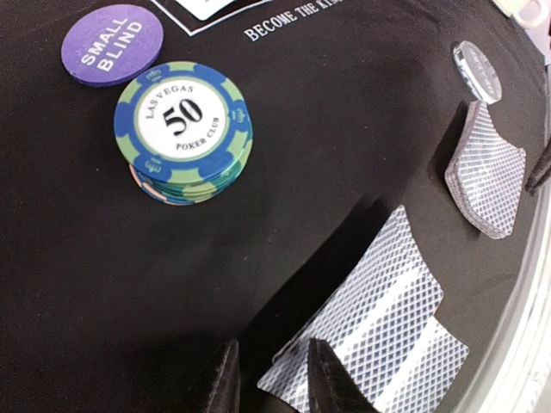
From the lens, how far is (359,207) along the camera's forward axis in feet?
0.415

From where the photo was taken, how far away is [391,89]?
150mm

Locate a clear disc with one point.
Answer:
(477, 71)

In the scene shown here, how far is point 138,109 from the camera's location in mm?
74

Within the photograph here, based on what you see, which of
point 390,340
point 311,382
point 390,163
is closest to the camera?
point 311,382

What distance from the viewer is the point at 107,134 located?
0.318 ft

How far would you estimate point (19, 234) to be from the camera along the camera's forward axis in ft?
0.260

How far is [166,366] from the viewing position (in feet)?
0.292

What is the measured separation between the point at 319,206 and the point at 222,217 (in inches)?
1.59

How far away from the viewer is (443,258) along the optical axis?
0.459ft

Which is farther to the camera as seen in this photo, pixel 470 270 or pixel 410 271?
pixel 470 270

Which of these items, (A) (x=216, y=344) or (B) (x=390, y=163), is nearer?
(A) (x=216, y=344)

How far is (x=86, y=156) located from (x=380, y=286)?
128 mm

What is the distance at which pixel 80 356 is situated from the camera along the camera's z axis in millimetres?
79

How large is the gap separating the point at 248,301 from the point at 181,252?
1.19 inches

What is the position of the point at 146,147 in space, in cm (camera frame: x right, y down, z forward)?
(-3.4, -1.5, 7.3)

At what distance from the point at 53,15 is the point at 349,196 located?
0.170 metres

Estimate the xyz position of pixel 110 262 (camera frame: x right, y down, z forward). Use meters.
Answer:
(-0.056, 0.021, 0.090)
